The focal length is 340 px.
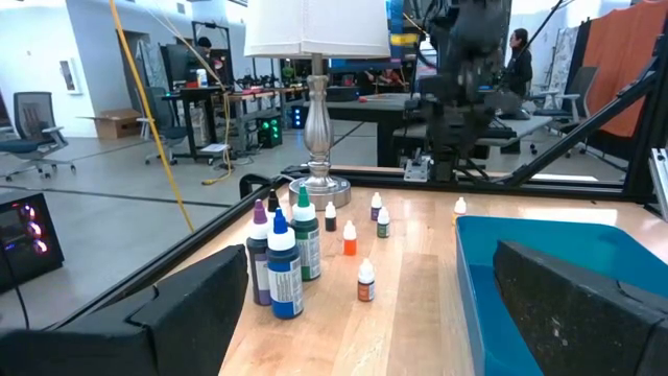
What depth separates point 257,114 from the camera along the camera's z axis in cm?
426.5

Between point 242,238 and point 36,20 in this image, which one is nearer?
point 242,238

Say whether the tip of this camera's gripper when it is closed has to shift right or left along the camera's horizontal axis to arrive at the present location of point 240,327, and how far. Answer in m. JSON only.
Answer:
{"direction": "left", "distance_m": 0.109}

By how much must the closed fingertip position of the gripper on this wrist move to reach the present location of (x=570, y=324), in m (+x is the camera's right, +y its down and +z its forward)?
(0.042, 0.011, -0.035)

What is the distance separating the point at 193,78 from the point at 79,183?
1579 mm

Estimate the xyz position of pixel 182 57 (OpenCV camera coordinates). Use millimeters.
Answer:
(-1639, -1413, 3557)

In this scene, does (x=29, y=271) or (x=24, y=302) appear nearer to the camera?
(x=24, y=302)

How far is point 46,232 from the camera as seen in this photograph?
6.339 feet

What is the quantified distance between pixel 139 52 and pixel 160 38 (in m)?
0.364

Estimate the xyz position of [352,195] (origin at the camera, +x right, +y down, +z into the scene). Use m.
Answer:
(0.032, 0.009, 0.702)

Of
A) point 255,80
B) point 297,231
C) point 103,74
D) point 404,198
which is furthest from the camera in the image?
point 103,74

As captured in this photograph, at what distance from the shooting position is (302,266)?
40.9 centimetres

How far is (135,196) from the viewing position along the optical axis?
3020 millimetres

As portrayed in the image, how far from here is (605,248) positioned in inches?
15.16

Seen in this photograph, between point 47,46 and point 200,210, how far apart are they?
4.183 metres

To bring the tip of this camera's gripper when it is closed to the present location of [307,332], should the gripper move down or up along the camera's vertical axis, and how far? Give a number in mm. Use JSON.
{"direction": "down", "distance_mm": 122}

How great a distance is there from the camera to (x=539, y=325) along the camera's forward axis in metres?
0.085

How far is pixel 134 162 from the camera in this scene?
13.677 feet

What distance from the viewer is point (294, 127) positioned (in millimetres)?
5293

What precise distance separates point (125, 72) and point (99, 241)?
4.135 m

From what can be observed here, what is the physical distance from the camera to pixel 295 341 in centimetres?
32.6

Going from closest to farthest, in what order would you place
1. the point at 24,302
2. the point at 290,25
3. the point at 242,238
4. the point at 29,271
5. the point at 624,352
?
1. the point at 624,352
2. the point at 290,25
3. the point at 242,238
4. the point at 24,302
5. the point at 29,271

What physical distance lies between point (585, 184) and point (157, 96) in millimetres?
3979

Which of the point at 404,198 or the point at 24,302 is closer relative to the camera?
the point at 404,198

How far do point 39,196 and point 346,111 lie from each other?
1.899 metres

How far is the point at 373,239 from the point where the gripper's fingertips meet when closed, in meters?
0.416

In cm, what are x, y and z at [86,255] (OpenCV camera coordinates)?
(-154.5, 39.4, 206.1)
